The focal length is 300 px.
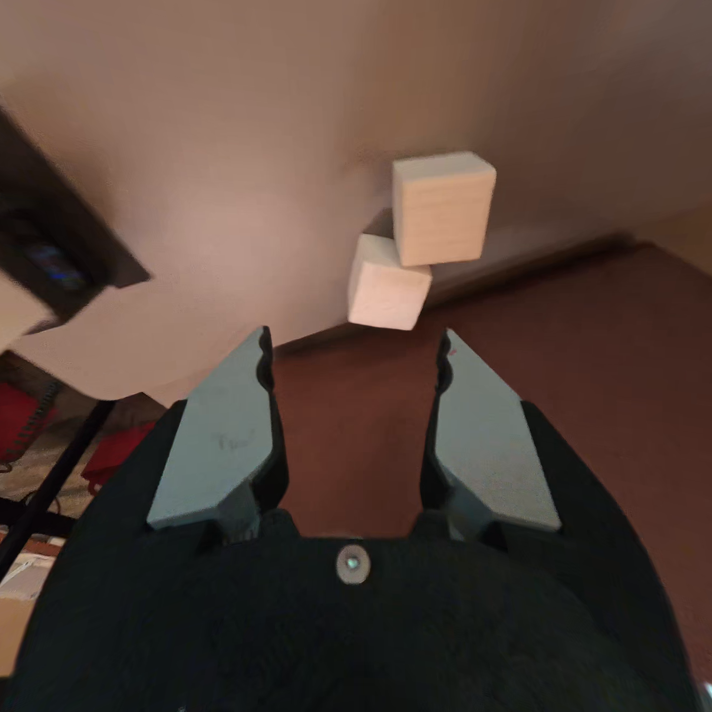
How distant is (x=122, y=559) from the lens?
54 mm

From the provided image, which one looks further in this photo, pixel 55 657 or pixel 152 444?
pixel 152 444

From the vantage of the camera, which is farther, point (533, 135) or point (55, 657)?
point (533, 135)

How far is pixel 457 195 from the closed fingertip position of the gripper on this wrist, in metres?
0.09

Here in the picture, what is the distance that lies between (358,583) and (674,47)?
0.28 metres

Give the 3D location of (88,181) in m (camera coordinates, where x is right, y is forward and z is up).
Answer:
(-0.176, 0.197, 0.115)

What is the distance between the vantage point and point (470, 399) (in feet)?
0.29

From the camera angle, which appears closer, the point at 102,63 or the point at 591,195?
the point at 102,63

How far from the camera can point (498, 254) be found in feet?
0.78

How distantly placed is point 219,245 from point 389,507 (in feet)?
0.73

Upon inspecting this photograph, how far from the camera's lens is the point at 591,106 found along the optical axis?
6.91 inches

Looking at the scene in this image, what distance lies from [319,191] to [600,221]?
0.682 ft

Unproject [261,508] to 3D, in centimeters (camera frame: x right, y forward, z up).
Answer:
(-2.2, 7.1, -3.6)

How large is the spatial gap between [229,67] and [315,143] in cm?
5.5

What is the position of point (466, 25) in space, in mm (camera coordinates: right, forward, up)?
(56, 153, 169)

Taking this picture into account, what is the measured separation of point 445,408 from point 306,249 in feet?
0.62

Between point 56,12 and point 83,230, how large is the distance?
116 mm

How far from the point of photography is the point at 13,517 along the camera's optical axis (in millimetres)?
1041

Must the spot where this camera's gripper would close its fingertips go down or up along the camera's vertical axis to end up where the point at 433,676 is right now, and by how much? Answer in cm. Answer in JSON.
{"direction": "down", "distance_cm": 5.7}

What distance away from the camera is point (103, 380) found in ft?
1.08

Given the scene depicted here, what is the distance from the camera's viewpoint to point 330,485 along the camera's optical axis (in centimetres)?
20.8

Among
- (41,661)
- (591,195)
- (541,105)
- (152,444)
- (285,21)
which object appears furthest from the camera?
(591,195)

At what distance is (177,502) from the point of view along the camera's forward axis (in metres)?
0.06

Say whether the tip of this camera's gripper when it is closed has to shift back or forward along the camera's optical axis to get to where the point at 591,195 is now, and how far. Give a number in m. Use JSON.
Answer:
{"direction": "forward", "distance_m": 0.057}

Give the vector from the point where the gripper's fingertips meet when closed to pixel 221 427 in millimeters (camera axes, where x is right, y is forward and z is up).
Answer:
(-36, -72, -34)

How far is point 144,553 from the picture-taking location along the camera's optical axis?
55 mm

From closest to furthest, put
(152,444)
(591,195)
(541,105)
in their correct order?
(152,444), (541,105), (591,195)
